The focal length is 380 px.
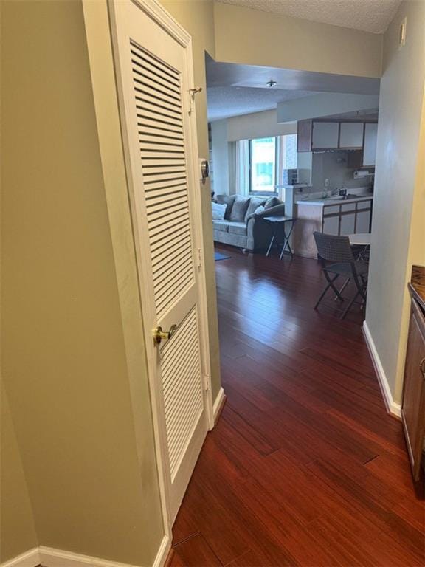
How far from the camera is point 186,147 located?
1.78 meters

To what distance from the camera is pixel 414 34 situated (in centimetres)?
203

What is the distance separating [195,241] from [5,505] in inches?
53.4

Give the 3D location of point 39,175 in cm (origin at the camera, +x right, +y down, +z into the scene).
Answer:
(-51, -32, 113)

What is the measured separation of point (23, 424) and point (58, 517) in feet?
1.36

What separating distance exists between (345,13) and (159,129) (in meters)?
1.84

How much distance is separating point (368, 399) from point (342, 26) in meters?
2.59

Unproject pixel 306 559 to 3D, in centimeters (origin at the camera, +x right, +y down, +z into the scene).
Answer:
(38, 110, 152)

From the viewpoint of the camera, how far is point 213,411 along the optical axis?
2.34 meters

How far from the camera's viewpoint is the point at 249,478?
6.37 feet

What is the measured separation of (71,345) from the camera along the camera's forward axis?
1270 mm

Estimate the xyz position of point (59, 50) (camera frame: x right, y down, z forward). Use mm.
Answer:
(-410, -624, 1021)

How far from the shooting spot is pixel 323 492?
6.00ft

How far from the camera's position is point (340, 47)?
275cm

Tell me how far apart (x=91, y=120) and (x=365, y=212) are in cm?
613

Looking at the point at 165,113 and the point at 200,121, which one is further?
the point at 200,121

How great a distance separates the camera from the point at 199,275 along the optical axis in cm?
203

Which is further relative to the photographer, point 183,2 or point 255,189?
point 255,189

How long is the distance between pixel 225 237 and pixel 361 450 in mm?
5559

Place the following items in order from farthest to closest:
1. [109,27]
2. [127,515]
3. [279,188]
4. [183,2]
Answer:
[279,188]
[183,2]
[127,515]
[109,27]

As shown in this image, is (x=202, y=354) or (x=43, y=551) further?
(x=202, y=354)

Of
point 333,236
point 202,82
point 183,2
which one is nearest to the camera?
point 183,2

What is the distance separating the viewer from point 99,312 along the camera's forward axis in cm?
121
